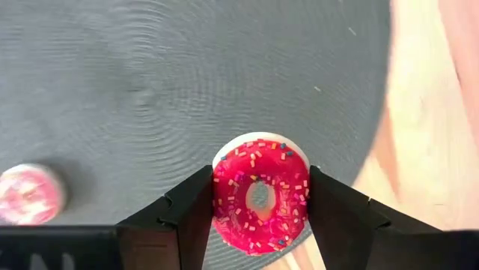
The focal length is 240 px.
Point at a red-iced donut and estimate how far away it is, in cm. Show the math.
Pixel: (260, 157)
Endpoints: (260, 132), (260, 254)
Size in pixels = 254 - 132 = 122 px
Actual size ~ 4.9 cm
Depth = focal length * actual size / size in pixels = 240 * 4.9 / 122 = 9.6 cm
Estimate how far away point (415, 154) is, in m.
0.202
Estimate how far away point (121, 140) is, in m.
0.196
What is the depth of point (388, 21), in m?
0.175
